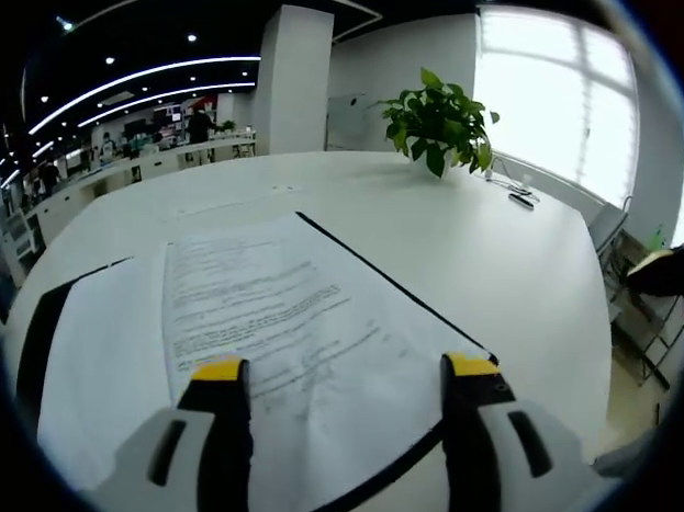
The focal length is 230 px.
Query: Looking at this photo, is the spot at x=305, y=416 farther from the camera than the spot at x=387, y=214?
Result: No.
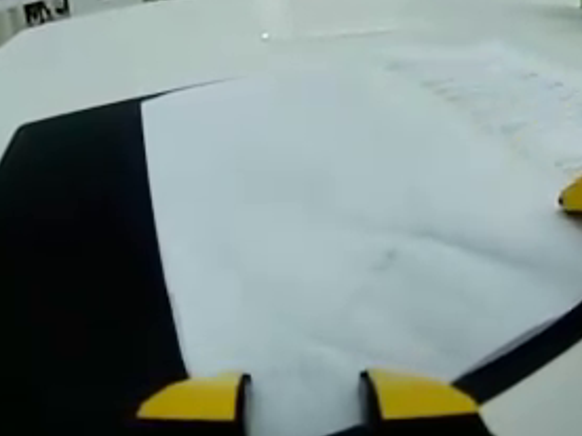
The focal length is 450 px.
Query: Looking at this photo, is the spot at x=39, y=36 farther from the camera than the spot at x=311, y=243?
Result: Yes.
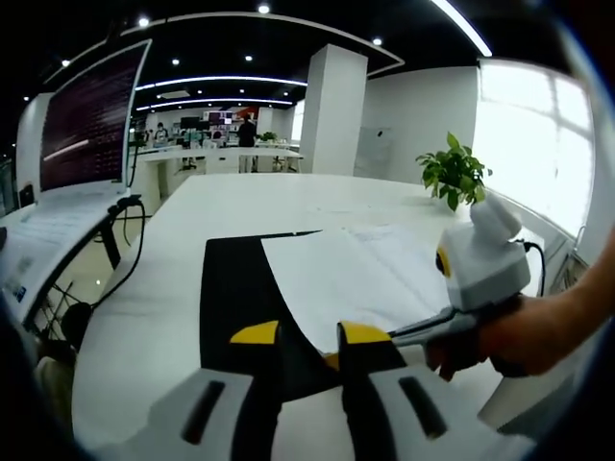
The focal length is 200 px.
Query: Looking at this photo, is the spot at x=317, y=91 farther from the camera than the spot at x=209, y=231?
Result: Yes.
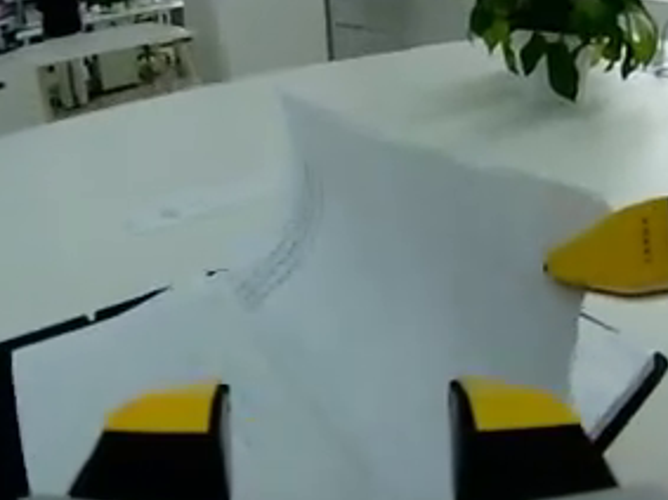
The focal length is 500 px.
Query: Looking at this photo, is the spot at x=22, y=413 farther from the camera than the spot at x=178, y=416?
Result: Yes.
